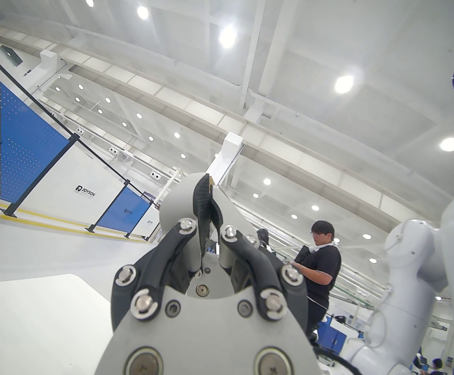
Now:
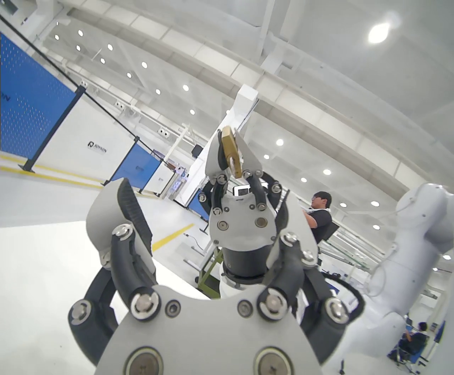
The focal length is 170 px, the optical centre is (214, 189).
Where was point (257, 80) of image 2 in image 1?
[241, 128]
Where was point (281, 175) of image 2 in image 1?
[272, 213]
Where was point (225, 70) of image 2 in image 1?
[212, 120]
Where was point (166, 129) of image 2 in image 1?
[158, 172]
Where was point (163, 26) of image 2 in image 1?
[157, 84]
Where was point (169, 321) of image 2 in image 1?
on the gripper
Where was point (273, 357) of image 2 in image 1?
on the gripper
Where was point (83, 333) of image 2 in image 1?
on the gripper
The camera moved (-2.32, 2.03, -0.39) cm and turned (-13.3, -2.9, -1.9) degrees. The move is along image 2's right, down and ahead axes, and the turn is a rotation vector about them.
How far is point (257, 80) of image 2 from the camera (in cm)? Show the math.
Match in image 1: (241, 128)
Lens distortion: small
Without the rotation = (241, 128) rotated by (13.3, 2.9, 1.9) degrees = (257, 79)
Parallax in y = 79 - 80 = -1 px, too small to triangulate
Depth ~ 547.6 cm
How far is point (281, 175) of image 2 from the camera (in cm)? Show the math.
Match in image 1: (272, 213)
Lens distortion: small
Without the rotation = (272, 213) rotated by (13.3, 2.9, 1.9) degrees = (281, 175)
Parallax in x = 281 - 281 = 0 px, too small to triangulate
Depth ~ 724.7 cm
